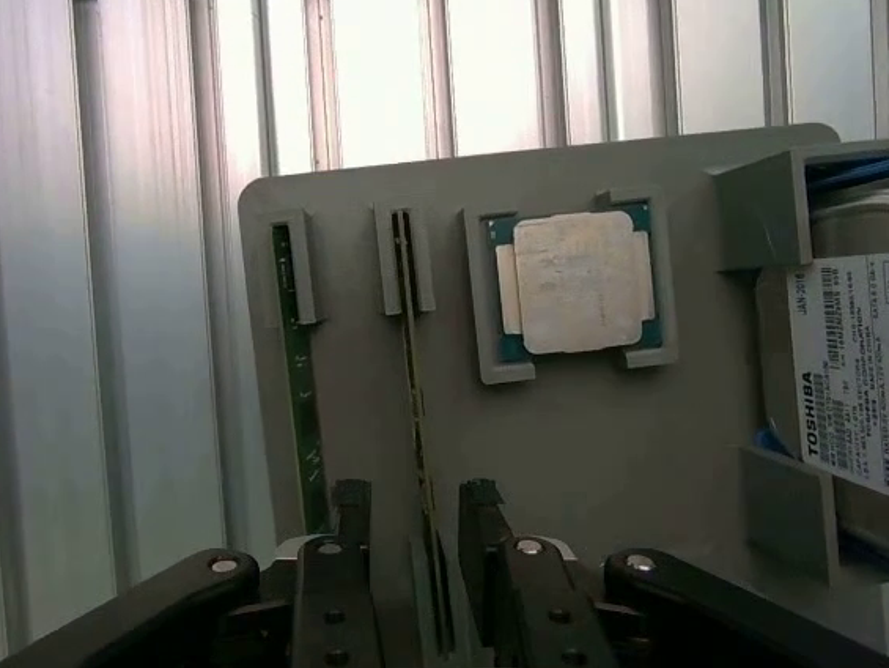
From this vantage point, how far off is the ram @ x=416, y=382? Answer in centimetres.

19.8 cm

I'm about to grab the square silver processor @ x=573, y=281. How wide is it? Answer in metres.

0.044 m

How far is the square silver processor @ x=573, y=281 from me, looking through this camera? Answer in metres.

0.194 m

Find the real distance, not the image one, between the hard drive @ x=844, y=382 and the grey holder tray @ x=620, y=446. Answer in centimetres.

6.7 cm

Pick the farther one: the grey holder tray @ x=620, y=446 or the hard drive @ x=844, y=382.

the grey holder tray

